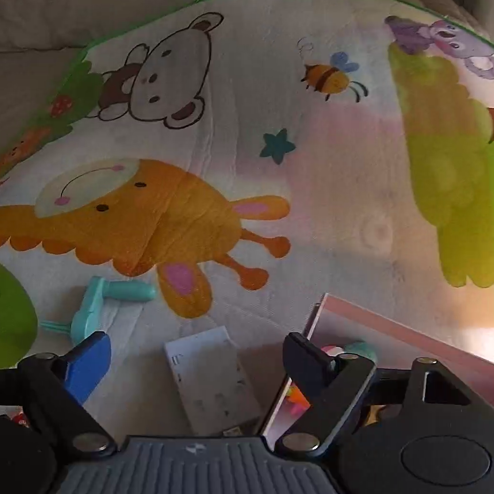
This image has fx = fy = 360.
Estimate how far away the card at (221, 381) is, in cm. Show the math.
Real size ≈ 5.0 cm
Edges: (179, 397), (246, 373)
Apparent size = √((246 - 179)² + (397 - 373)²) = 71 px
Depth = focal length × real size / apparent size = 360 × 5.0 / 71 = 25.4 cm
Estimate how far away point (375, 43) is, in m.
0.340
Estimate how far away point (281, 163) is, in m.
0.404
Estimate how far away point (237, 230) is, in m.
0.362
